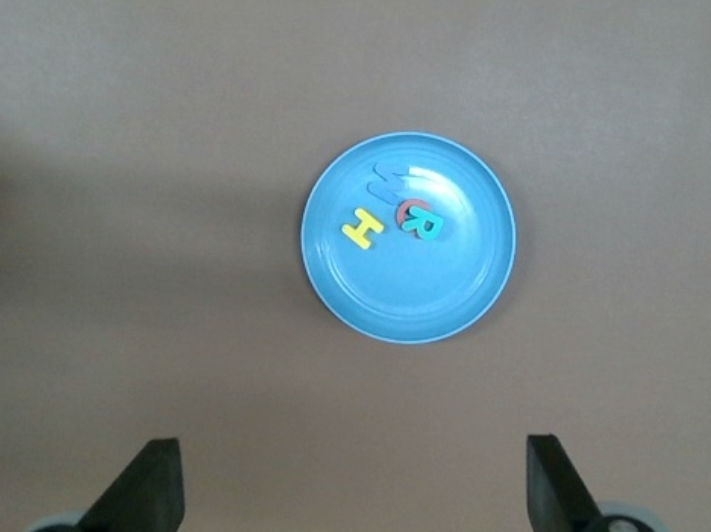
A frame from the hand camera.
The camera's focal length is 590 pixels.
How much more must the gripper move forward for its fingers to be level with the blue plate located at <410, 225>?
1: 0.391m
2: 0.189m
1
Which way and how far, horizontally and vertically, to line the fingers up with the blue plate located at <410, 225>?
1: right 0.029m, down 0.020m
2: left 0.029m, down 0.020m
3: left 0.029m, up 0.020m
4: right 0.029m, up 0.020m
4
